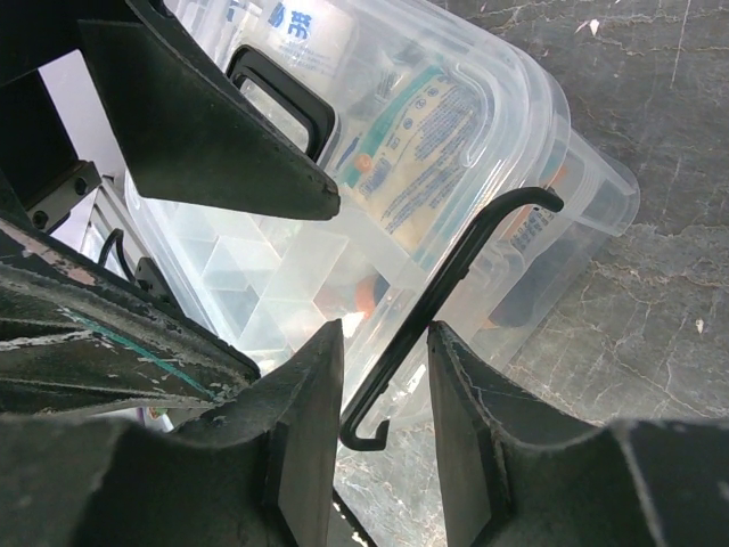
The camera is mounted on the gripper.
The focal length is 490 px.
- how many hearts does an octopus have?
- An octopus has three hearts.
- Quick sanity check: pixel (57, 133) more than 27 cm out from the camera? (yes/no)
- No.
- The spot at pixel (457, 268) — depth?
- 14.1 cm.
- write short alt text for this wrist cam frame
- Black gripper fingers reach around the dark handle of a transparent plastic box on a cracked grey floor.
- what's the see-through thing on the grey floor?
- It's a clear plastic storage box with a lid and packets inside.
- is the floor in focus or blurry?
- Fairly sharp, fine cracks visible
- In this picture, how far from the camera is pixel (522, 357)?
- 26.0 cm.
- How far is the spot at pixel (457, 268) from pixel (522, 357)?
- 14.1 cm.
